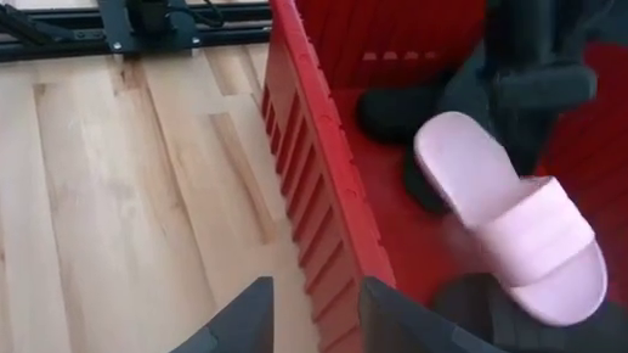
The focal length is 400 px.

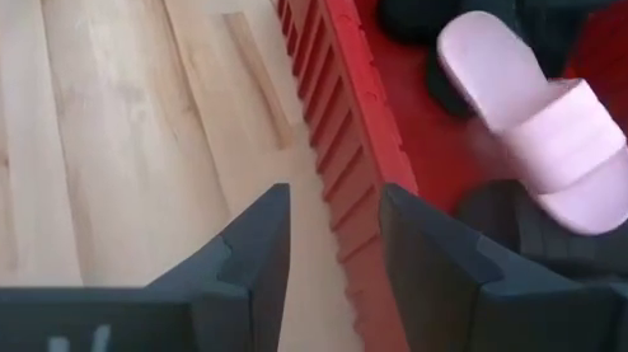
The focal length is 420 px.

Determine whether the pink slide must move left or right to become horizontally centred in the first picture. left
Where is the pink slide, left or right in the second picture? right
